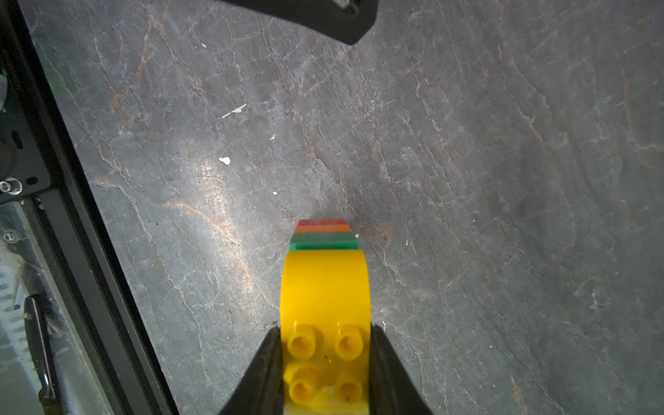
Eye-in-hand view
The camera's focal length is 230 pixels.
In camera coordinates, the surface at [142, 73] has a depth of twenty-one centimetres.
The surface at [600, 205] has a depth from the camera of twenty-four centimetres.
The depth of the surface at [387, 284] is twenty-five centimetres.
